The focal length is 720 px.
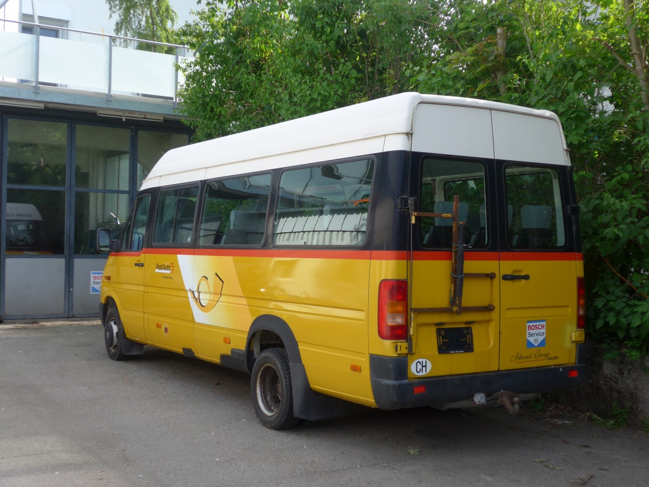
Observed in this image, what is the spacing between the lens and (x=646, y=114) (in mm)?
6266

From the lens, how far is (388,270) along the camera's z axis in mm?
4938

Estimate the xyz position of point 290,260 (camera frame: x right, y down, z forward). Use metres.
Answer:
(-0.28, 0.14, 5.93)

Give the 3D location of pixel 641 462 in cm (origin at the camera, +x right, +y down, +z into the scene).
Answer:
(241, 166, 545)

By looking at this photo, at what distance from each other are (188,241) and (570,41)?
14.1 ft

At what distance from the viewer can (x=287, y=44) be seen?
10297 millimetres

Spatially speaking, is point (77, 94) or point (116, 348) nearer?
point (116, 348)

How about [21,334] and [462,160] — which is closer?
[462,160]

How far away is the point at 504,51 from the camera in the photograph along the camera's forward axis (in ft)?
26.8

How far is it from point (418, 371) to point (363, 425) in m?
1.70

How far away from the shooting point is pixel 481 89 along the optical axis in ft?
26.2

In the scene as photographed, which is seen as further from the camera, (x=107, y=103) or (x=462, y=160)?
(x=107, y=103)

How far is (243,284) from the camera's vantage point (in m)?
6.53

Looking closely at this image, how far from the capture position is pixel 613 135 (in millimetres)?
6875

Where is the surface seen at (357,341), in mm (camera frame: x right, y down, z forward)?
(235, 702, 5148)

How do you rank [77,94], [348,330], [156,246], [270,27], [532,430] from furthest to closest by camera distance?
[77,94] > [270,27] > [156,246] > [532,430] > [348,330]

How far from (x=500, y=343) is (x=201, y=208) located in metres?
3.49

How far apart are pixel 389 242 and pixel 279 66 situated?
6023 mm

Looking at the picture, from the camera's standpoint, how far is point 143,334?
8.63 m

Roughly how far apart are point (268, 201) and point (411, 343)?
2.11 metres

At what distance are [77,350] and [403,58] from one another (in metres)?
6.30

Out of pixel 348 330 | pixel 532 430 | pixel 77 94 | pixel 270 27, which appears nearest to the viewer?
pixel 348 330

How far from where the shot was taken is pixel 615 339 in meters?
6.77
